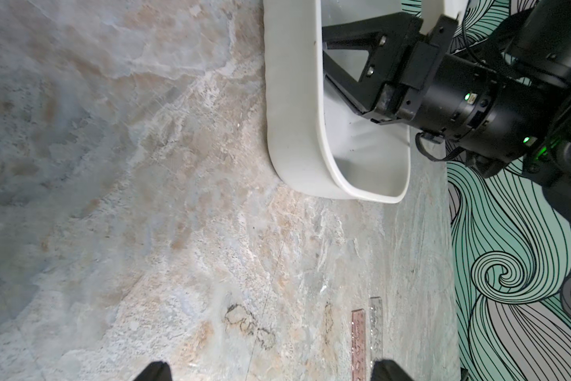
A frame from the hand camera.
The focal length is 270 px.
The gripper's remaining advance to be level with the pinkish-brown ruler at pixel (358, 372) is 14.2cm.
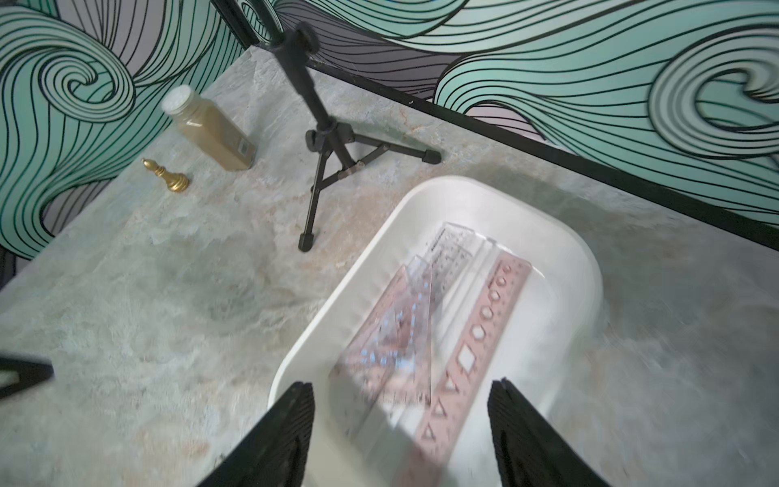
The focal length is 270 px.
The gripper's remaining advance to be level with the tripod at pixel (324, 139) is 24.2cm.
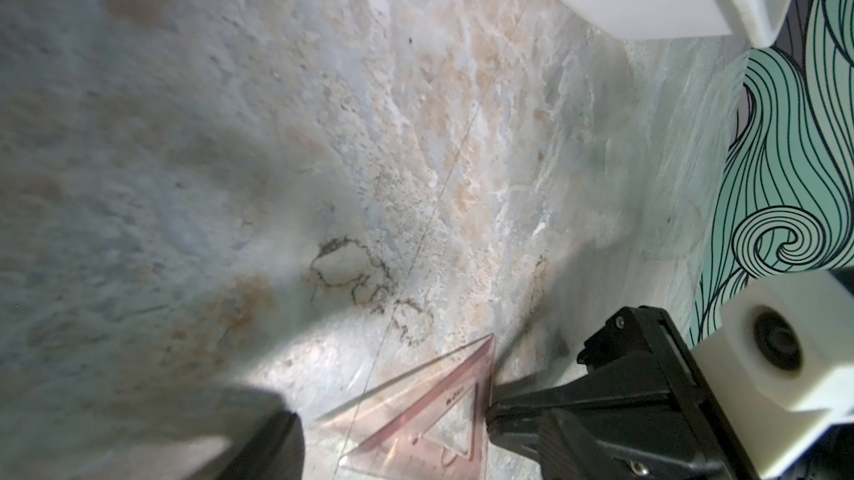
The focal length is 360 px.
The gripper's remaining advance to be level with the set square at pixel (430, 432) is 3.1cm.
